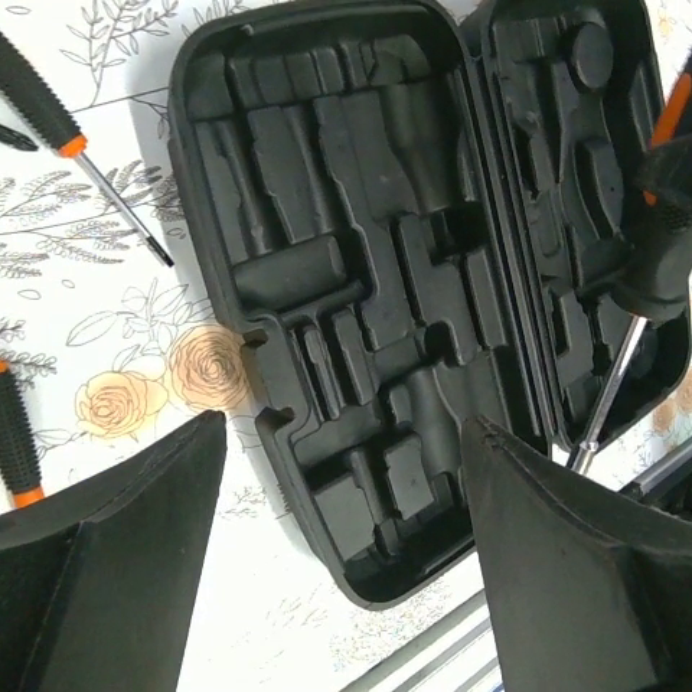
Side offset from my fingertips to the small screwdriver near <0, 404>? Something like 114 millimetres left.
Does reaching the tool case near <411, 198> mean moving the hand left or right? For the tool case near <411, 198>, it's right.
At what distance from the camera does the tool case near <411, 198> appear? 255 millimetres.
distance from camera to the small screwdriver near <0, 404>? Roughly 184 millimetres.
